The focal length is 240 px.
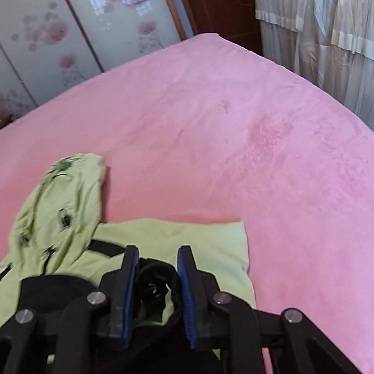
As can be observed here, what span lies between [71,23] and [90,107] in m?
1.255

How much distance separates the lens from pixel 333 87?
0.894 metres

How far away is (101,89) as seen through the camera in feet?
3.113

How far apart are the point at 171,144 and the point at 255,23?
8.648 ft

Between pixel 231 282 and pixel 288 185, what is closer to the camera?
pixel 231 282

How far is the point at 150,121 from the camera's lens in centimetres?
58.8

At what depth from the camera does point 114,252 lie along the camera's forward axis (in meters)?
0.322

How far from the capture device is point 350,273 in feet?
0.718

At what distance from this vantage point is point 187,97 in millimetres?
622

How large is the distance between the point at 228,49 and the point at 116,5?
1235 millimetres

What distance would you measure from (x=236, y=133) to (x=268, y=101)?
0.133m

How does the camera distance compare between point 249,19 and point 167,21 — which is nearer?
point 167,21

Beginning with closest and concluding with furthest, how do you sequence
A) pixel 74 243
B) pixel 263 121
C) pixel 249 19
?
pixel 74 243 < pixel 263 121 < pixel 249 19

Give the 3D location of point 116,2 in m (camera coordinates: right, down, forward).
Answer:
(-0.492, -1.436, 1.374)

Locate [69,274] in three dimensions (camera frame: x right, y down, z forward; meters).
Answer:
(-0.167, 0.129, 0.298)

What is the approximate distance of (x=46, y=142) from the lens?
0.737 meters

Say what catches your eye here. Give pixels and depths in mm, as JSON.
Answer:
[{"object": "jacket", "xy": [155, 284], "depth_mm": 109}]

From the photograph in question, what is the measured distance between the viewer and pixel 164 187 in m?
0.405
